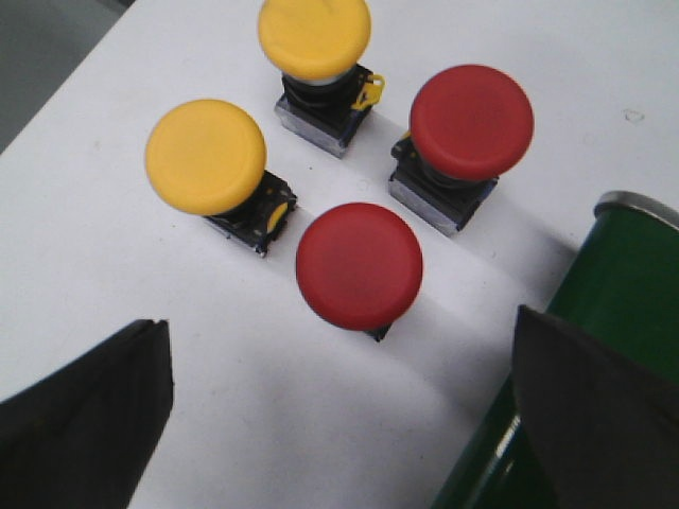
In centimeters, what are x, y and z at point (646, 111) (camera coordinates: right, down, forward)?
(14.1, -5.5, 24.1)

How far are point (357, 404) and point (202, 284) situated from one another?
8.5 cm

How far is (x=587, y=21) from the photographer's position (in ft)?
0.831

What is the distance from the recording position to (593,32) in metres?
0.252

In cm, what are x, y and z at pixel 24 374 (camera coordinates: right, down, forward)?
(-13.5, 6.2, 22.4)

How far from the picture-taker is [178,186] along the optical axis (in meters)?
0.162

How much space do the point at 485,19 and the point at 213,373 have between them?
0.208 meters

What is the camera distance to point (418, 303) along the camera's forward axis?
225mm

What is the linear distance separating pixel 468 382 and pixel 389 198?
86 mm

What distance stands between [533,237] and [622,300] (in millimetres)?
77

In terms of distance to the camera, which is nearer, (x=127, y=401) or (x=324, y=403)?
(x=127, y=401)

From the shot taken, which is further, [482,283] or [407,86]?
[407,86]

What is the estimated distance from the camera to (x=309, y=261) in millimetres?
155

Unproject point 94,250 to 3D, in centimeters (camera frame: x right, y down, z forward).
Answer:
(-11.1, 0.9, 23.6)

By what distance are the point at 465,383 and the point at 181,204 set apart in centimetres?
13.5

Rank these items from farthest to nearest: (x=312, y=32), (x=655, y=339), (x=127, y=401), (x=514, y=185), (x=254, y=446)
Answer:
(x=514, y=185) > (x=254, y=446) > (x=312, y=32) > (x=655, y=339) > (x=127, y=401)

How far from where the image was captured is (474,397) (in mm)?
214

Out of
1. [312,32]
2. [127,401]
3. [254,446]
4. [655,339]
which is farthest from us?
[254,446]

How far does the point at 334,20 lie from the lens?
0.173 metres

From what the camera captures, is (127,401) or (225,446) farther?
(225,446)

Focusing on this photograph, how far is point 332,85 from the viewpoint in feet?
0.621

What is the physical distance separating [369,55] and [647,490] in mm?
221

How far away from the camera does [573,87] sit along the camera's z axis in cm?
24.6
